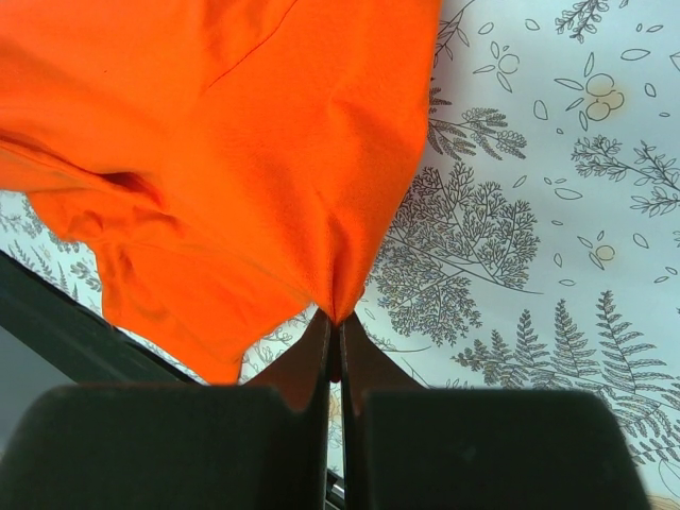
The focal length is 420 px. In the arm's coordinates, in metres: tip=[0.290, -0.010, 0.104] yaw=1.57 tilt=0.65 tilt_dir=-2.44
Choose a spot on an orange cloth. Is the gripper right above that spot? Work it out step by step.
Orange cloth: at (227, 146)
Going straight down, the gripper lands at: (416, 235)
Error right in the picture ≈ -0.087 m
Error up in the picture ≈ 0.048 m
Picture right, in the arm's axes = (cos(yaw), sin(yaw)) = (cos(1.57), sin(1.57)) = (0.001, 1.000)
Picture up, in the arm's axes = (-sin(yaw), cos(yaw)) = (-1.000, 0.001)
Move = error right × picture right + error up × picture up = -0.087 × (0.001, 1.000) + 0.048 × (-1.000, 0.001) = (-0.048, -0.087) m
Goal = tip + move = (0.290, -0.010) + (-0.048, -0.087) = (0.242, -0.097) m
Length of the move = √((-0.048)² + (-0.087)²) = 0.099 m
Lined up (within 0.02 m)? 0.099 ≥ 0.02, so no
